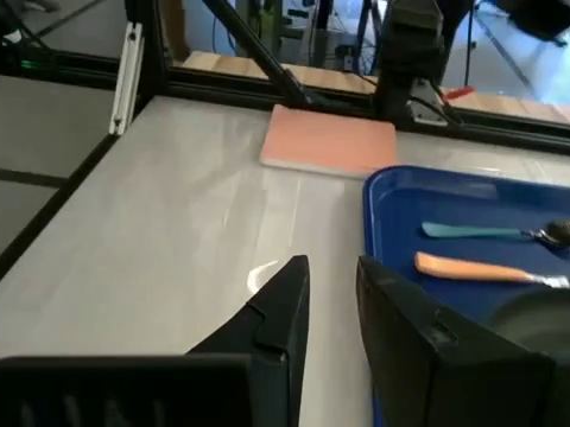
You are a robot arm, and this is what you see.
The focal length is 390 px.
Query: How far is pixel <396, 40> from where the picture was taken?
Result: 49.2 cm
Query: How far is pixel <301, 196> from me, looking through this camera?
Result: 45.8 cm
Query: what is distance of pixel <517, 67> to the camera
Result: 317.5 cm
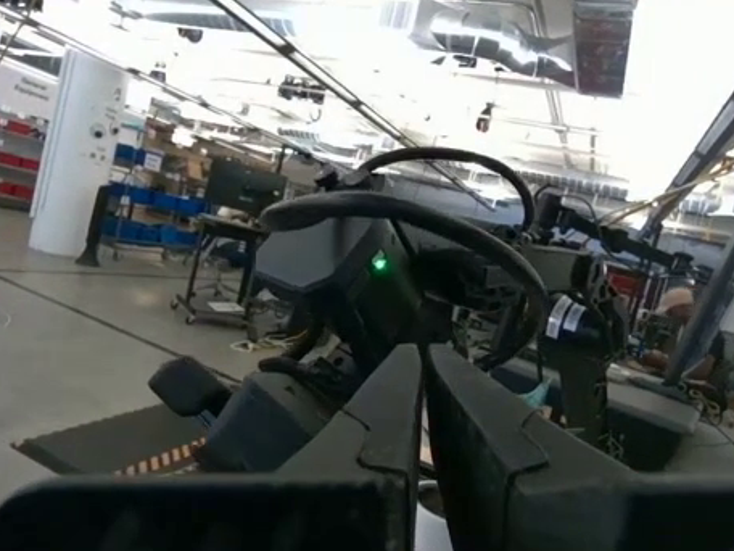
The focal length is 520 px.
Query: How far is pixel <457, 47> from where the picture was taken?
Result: 421.1 cm
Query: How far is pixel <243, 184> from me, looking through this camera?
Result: 507.1 cm
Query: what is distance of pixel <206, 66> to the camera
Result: 610.0 cm
